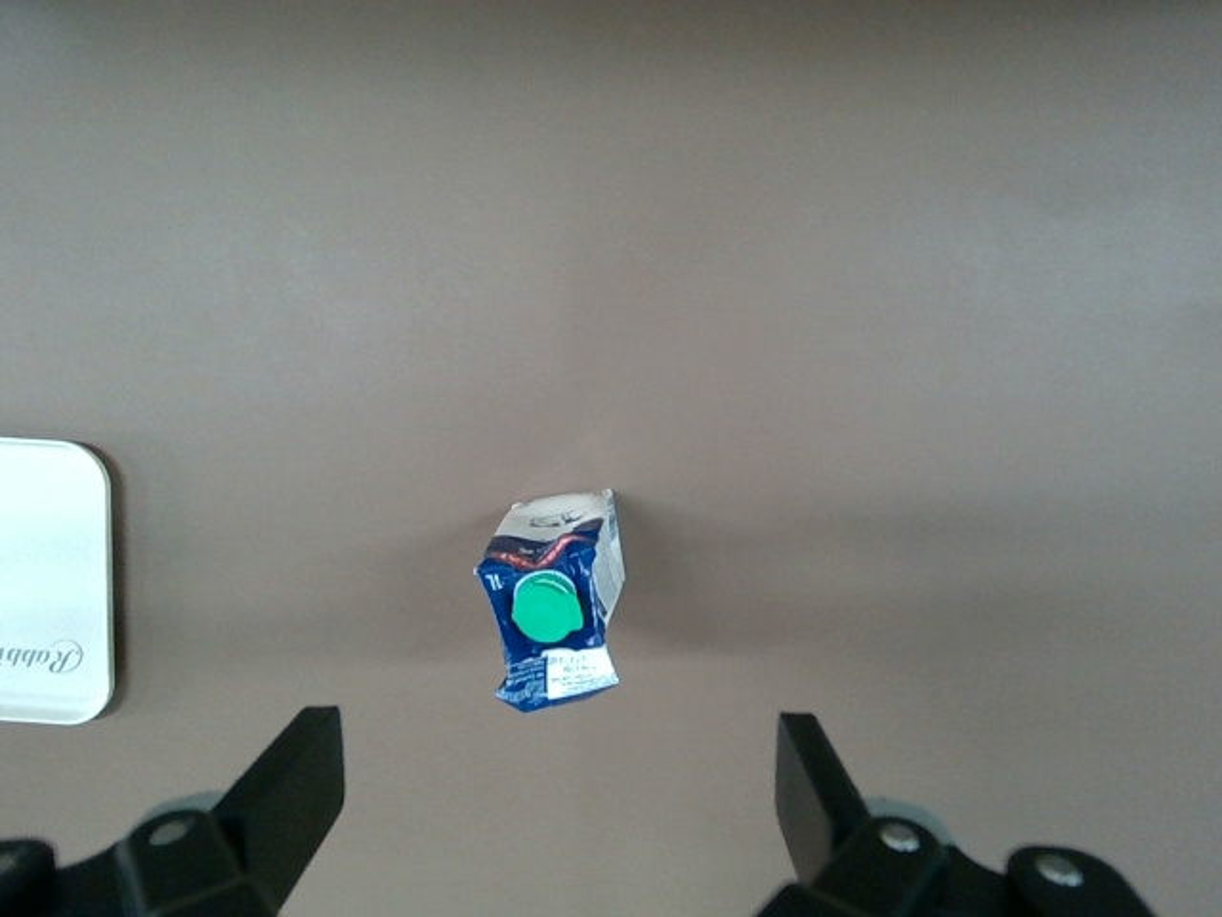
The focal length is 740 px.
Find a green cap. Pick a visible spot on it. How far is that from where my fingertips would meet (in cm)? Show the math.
Where the fingertips would meet: at (567, 730), depth ~ 16.4 cm
Green cap: at (545, 612), depth ~ 35.3 cm
Ahead = object depth - fingertip depth = 35.3 - 16.4 = 18.9 cm
Right of the fingertips ~ -2.3 cm
Down from the fingertips ~ 1.2 cm
Straight-line distance = sqrt(ahead**2 + right**2 + down**2) = sqrt(18.9**2 + (-2.3)**2 + 1.2**2) = 19.1 cm
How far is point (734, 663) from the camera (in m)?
0.560
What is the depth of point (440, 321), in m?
0.533
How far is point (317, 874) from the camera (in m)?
0.588
